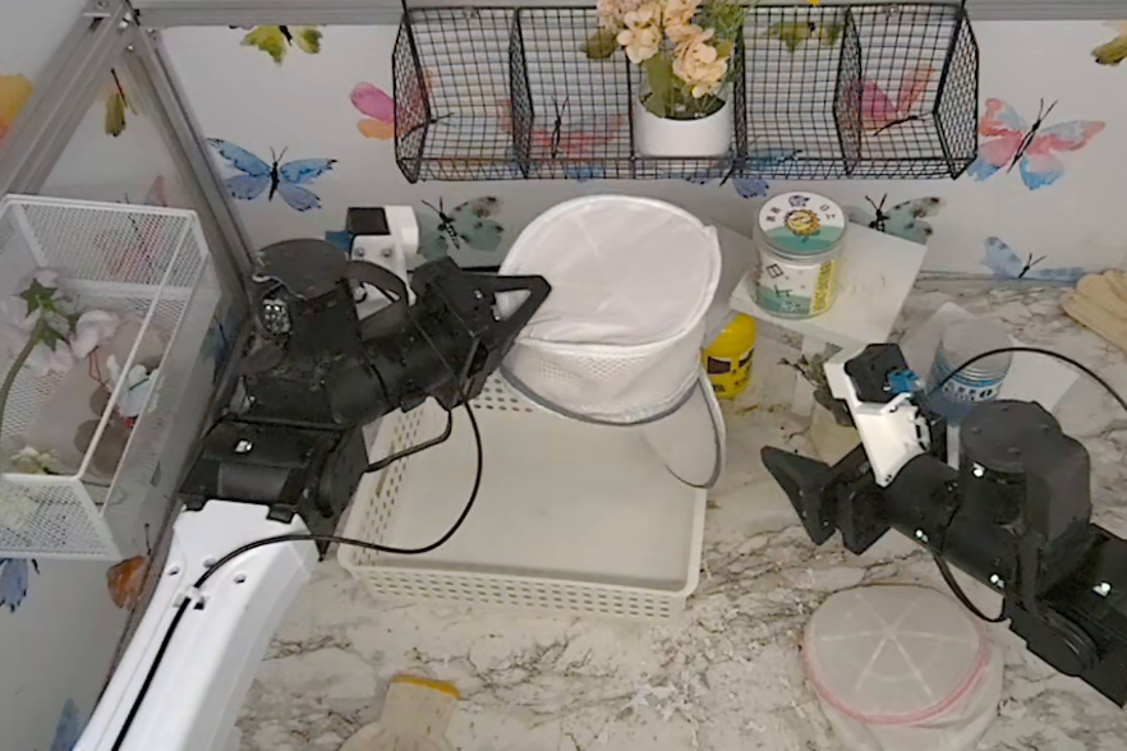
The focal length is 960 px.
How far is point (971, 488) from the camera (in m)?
0.57
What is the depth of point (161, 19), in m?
0.96
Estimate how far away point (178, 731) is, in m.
0.43
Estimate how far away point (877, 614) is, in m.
0.90
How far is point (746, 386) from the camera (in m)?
1.09
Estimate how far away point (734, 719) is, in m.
0.89
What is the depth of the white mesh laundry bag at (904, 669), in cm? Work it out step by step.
Endpoints: (832, 597), (976, 741)
Real size ≈ 17.9 cm
Size in pixels = √((976 - 832)² + (741 - 597)²) = 204 px
Distance from the camera = focal length × real size / size in pixels = 960 × 17.9 / 204 = 84.2 cm
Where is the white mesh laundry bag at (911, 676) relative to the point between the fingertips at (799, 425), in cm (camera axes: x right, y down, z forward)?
11.4, 22.5, 10.6
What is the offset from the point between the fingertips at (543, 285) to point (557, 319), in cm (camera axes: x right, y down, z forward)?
1.1, 2.6, -1.0
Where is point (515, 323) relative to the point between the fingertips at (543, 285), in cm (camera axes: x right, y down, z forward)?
-1.4, 3.1, -4.6
